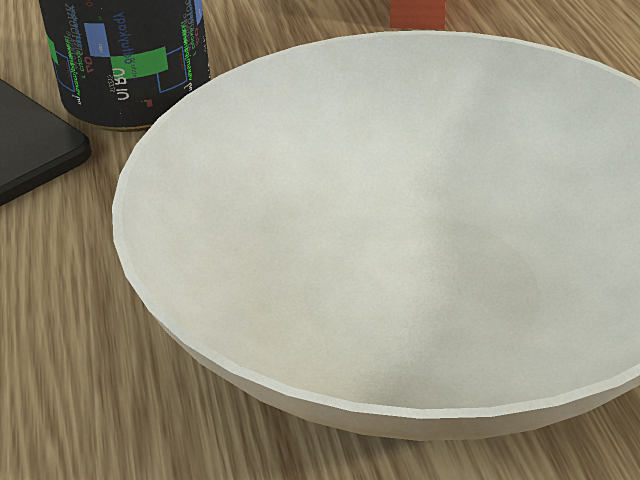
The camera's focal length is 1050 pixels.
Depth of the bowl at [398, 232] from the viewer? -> About 383 mm
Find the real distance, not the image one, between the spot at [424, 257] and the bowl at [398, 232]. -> About 17 mm
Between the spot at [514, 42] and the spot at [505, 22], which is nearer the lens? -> The spot at [514, 42]
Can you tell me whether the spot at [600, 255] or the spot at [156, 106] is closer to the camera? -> The spot at [600, 255]
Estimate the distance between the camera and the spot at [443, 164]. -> About 402 mm
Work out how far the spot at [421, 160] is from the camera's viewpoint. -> About 404 mm
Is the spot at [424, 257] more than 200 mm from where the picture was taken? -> Yes
